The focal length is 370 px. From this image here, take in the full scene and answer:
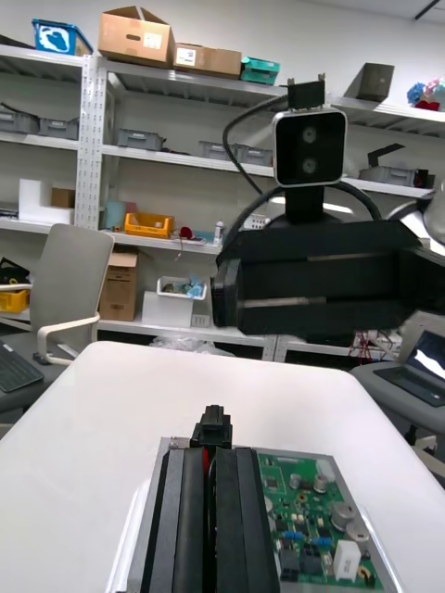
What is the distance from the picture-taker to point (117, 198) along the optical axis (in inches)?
114.19

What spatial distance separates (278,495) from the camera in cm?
33.7

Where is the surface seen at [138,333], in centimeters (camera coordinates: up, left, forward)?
(-29.8, 63.1, 284.6)

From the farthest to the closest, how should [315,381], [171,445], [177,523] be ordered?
[315,381], [171,445], [177,523]

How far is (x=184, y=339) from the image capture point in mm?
2878

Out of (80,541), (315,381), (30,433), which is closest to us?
(80,541)

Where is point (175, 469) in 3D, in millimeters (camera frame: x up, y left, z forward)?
(-49, 12, 102)

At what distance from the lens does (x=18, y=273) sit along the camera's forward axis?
277.9 cm

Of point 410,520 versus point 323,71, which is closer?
point 410,520

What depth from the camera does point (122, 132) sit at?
2341 millimetres

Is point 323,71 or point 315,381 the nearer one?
point 315,381

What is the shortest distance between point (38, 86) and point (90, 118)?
2.585 ft

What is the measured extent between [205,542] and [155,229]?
2.601 meters

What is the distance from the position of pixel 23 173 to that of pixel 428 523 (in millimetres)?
3132

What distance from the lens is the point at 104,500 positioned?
1.600 ft

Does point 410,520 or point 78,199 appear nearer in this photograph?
point 410,520

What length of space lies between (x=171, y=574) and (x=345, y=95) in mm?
3094

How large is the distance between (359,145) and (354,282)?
3.048 metres

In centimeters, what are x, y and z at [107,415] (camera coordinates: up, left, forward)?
(-22.5, 21.0, 67.7)

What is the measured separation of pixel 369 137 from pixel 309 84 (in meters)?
3.050

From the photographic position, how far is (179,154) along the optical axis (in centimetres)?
242.2

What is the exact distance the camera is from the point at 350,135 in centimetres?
282.5

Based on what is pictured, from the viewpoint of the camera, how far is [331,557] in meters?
0.280
